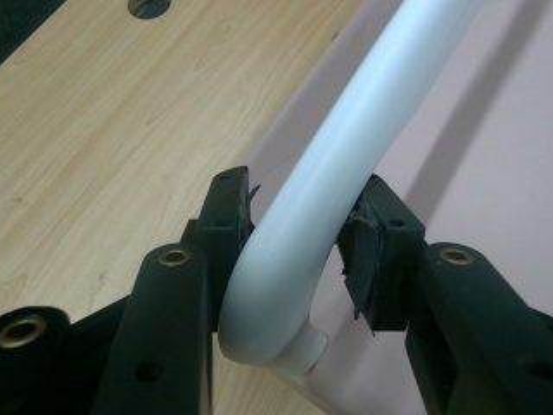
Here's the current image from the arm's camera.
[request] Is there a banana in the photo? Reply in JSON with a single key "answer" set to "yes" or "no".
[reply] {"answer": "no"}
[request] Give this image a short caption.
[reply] Black gripper around a white curved bar
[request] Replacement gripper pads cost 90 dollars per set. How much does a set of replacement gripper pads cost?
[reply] 90 dollars
[request] Tell me the distance from the viewpoint to the surface at <9, 16>. No need to be exact.
[reply] Somewhere near 127 centimeters.
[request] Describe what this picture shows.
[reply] A smooth white curved bar sits between the black jaws of a gripper, above a wood-grain surface and a pale pinkish one.
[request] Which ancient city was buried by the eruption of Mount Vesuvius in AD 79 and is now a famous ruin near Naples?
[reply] The city was Pompeii.
